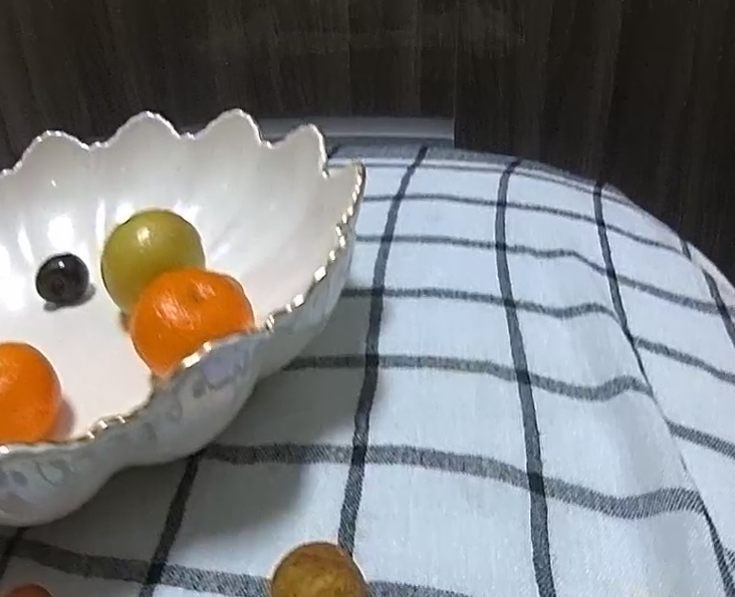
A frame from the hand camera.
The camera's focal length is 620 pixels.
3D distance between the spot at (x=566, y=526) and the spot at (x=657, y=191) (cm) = 66.2
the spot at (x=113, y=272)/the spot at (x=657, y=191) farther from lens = spot at (x=657, y=191)
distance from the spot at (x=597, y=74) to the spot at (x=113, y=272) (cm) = 60.2
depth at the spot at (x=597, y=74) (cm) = 65.6
